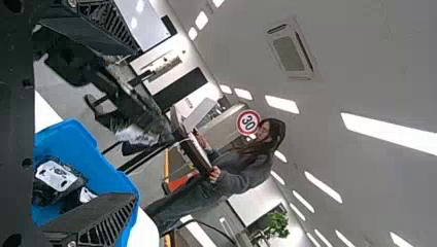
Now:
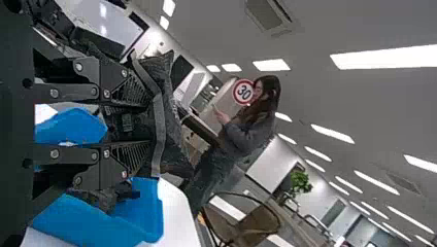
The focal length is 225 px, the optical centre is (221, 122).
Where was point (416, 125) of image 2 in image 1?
[409, 206]
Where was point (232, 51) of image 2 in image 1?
[248, 79]
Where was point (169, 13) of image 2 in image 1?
[200, 27]
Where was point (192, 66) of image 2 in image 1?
[206, 80]
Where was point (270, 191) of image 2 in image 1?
[246, 224]
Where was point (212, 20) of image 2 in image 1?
[238, 45]
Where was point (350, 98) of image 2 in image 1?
[350, 159]
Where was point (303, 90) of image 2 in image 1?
[306, 136]
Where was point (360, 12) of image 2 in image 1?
[380, 83]
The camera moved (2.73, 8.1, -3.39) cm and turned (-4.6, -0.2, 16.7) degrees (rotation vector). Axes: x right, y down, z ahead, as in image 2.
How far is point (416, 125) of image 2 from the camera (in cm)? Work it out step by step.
Same point in image 1: (409, 206)
Lens distortion: small
Corrected for the turn = (409, 206) rotated by (4.6, 0.2, -16.7) degrees = (421, 130)
Parallax in x = 421 - 416 = 5 px, too small to triangulate
Estimated depth ≈ 300.1 cm
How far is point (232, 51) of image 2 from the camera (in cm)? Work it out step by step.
Same point in image 1: (248, 79)
Lens distortion: small
Corrected for the turn = (248, 79) rotated by (4.6, 0.2, -16.7) degrees = (233, 54)
Parallax in y = 54 - 51 = 3 px, too small to triangulate
Estimated depth ≈ 515.1 cm
